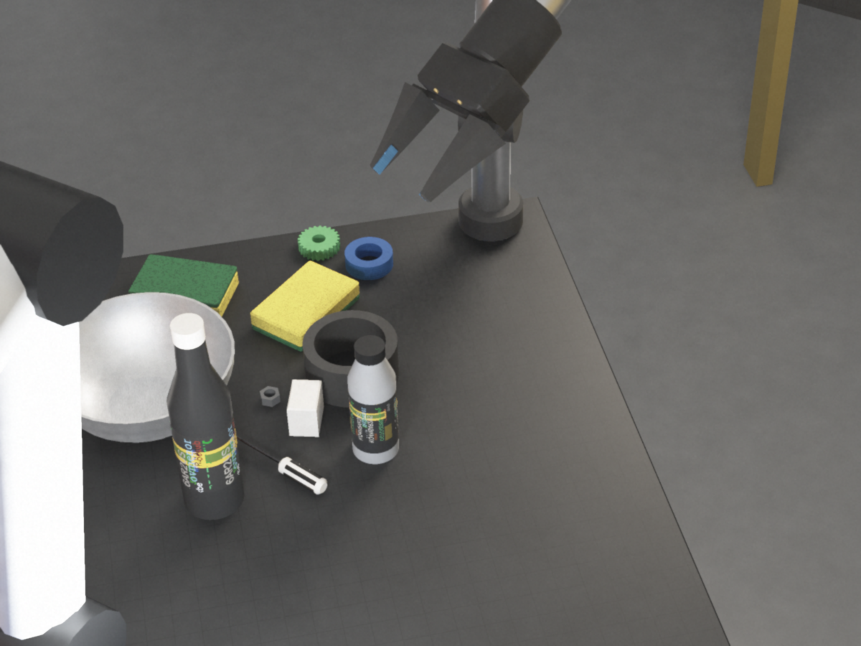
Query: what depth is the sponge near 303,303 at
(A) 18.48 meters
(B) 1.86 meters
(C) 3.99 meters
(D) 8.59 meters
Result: (B) 1.86 meters
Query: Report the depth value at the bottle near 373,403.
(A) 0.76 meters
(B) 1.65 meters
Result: (B) 1.65 meters
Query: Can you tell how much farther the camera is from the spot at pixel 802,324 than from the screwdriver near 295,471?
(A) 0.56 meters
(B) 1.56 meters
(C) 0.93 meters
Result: (B) 1.56 meters
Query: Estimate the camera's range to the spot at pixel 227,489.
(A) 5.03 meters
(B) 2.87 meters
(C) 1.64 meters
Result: (C) 1.64 meters
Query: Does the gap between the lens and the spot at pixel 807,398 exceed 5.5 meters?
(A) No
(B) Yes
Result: (A) No
